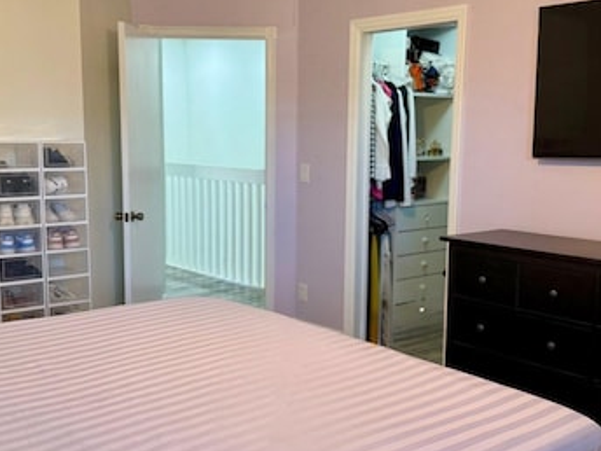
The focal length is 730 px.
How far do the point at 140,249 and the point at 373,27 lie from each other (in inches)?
73.1

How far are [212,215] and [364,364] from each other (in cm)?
419

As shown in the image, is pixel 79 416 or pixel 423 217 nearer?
pixel 79 416

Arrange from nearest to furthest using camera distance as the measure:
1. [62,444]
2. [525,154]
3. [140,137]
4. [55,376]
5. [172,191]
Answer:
1. [62,444]
2. [55,376]
3. [525,154]
4. [140,137]
5. [172,191]

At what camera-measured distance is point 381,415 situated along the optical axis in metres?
1.81

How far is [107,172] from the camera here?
4266mm

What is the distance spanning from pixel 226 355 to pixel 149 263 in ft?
7.22

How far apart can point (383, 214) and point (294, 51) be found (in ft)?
3.81

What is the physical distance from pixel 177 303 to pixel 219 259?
3.25 metres

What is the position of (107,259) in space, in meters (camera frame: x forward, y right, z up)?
(4.28, -1.14, -0.20)

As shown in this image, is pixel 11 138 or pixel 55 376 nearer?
pixel 55 376

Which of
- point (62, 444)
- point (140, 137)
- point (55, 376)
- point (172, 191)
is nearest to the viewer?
point (62, 444)

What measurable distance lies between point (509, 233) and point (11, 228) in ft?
7.88

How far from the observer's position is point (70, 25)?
12.8 ft

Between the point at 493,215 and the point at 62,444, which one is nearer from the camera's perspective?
the point at 62,444

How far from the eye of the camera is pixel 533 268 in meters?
2.93

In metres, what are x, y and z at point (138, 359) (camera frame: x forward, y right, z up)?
(2.24, -0.50, -0.41)

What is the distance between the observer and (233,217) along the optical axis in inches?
238

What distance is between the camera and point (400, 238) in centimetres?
465

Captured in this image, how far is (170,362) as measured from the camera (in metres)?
2.21

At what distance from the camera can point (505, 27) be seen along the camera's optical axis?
11.5 ft

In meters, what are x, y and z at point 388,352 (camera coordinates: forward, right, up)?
(2.34, 0.29, -0.41)

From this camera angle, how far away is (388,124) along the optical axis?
4.54 meters
